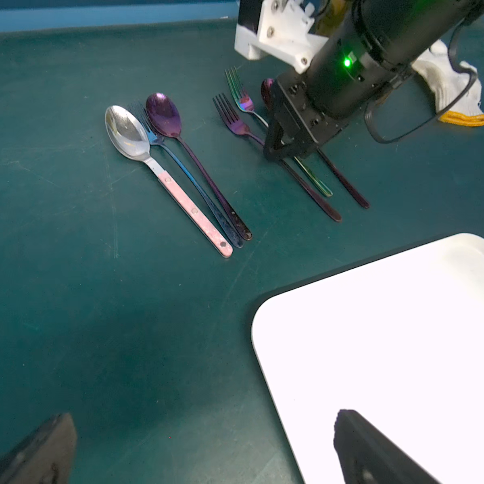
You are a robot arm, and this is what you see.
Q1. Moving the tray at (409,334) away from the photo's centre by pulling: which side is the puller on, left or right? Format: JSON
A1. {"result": "right"}

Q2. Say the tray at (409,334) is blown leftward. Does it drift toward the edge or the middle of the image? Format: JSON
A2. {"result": "the middle"}

